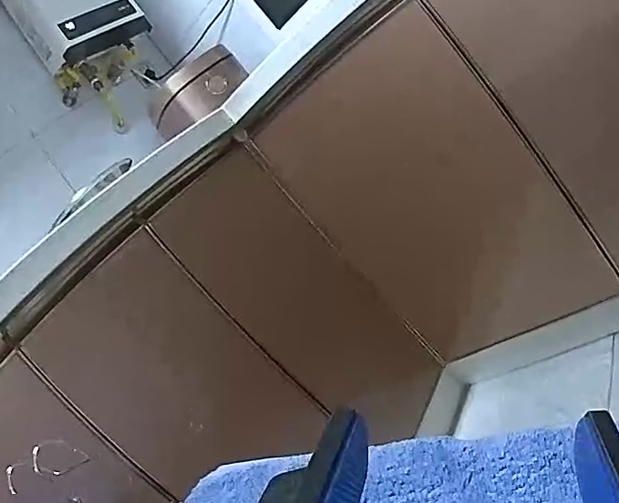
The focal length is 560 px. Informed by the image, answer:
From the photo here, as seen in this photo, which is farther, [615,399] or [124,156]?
[124,156]

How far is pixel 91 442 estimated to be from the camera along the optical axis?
689 mm

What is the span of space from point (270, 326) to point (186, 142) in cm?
35.9

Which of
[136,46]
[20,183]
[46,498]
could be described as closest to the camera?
[46,498]

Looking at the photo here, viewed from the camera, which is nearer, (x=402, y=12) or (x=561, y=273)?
(x=402, y=12)

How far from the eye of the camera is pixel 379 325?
1.124 metres

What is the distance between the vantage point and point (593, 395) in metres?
0.881

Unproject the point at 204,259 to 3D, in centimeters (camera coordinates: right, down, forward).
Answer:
(-17.7, 1.2, 93.0)

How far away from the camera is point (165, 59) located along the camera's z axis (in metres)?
1.773

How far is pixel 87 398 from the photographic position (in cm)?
71.2

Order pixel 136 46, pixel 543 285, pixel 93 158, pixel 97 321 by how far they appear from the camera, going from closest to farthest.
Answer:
pixel 97 321
pixel 543 285
pixel 93 158
pixel 136 46

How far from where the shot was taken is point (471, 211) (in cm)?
95.0

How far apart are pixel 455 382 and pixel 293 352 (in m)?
0.436

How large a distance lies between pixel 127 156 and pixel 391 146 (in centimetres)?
93.4

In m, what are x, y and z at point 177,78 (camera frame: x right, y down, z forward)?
(-0.369, -0.448, 1.413)

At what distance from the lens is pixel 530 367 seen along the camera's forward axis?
1099 millimetres

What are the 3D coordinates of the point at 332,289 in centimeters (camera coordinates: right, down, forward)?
(4.4, 7.3, 108.3)

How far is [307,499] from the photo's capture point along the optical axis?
3.44 inches

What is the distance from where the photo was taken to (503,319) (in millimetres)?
1055

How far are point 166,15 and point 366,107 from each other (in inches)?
43.04

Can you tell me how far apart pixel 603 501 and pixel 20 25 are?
1.809 meters

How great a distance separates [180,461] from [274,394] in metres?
0.212

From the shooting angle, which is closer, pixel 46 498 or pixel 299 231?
pixel 46 498
